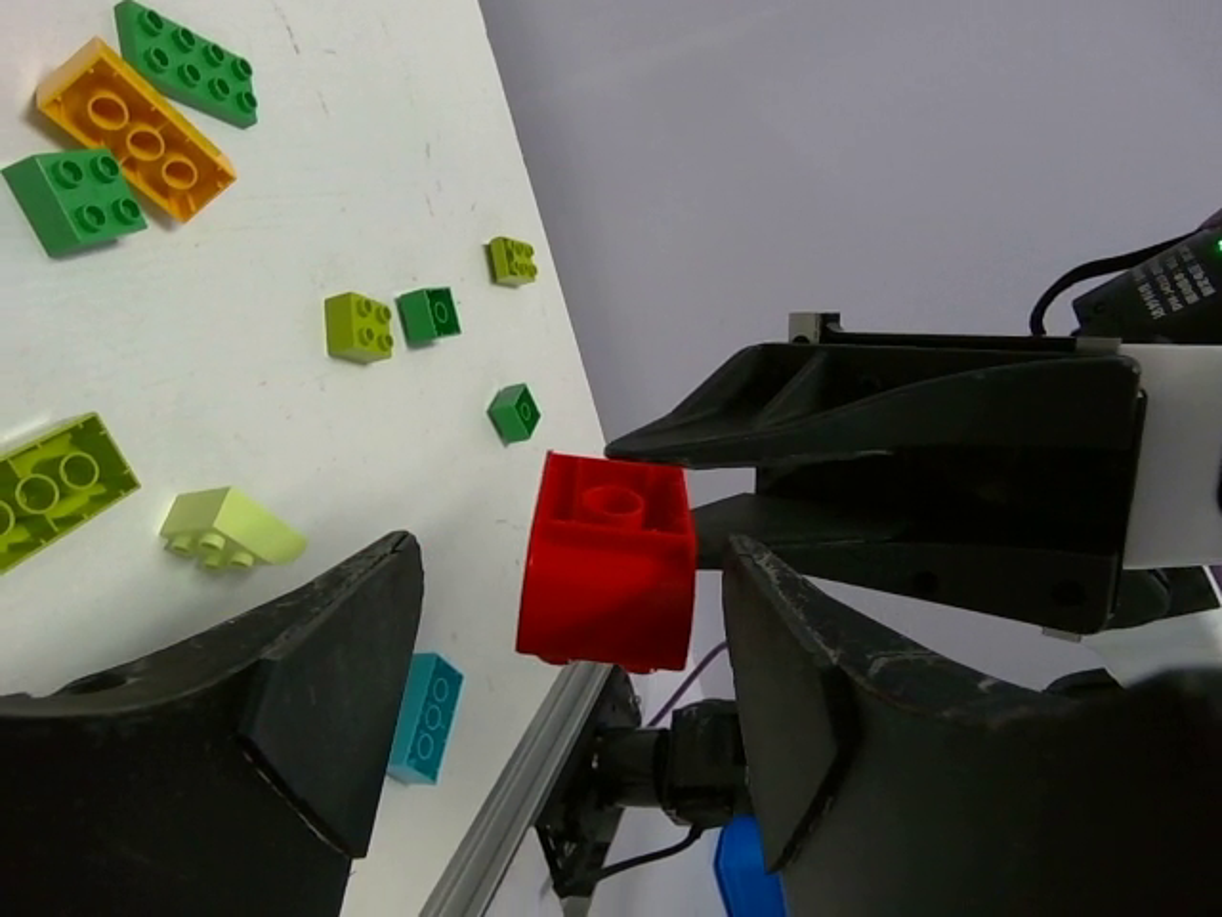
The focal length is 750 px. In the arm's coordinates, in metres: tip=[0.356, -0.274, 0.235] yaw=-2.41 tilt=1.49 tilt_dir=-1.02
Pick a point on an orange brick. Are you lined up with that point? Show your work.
Orange brick: at (96, 96)
Going straight down, the gripper lands at: (569, 549)
Offset right in the picture ≈ -0.035 m
Offset up in the picture ≈ 0.197 m
Picture right, in the arm's axes = (cos(yaw), sin(yaw)) = (cos(-2.41), sin(-2.41)) = (-0.744, -0.668)
Picture up, in the arm's axes = (-sin(yaw), cos(yaw)) = (0.668, -0.744)
Move = offset right * picture right + offset up * picture up = -0.035 * (-0.744, -0.668) + 0.197 * (0.668, -0.744) = (0.158, -0.123) m
Target = tip + move = (0.356, -0.274) + (0.158, -0.123) = (0.514, -0.397) m
Distance to move = sqrt(0.158^2 + (-0.123)^2) = 0.200 m
Lined up (within 0.02 m)? 0.200 >= 0.02, so no
